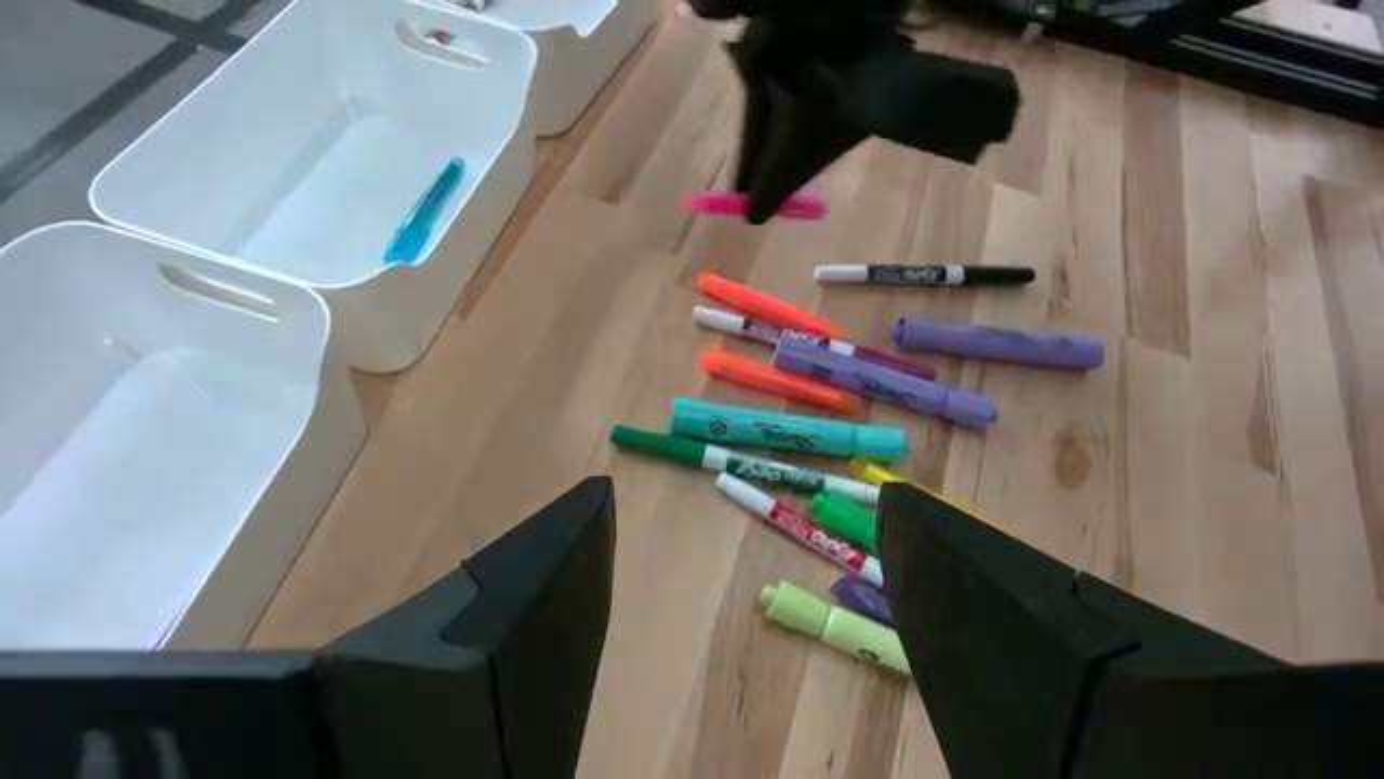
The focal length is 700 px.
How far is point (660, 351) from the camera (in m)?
0.384
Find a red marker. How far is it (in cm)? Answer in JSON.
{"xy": [833, 548], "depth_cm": 32.7}
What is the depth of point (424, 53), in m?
0.411
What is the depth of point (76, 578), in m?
0.293
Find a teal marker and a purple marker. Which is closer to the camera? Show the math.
Teal marker: pixel (719, 423), depth ≈ 35.0 cm
Purple marker: pixel (1054, 349), depth ≈ 39.2 cm
Depths: 35.0 < 39.2
Answer: teal marker
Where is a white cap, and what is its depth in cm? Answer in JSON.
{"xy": [829, 271], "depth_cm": 41.9}
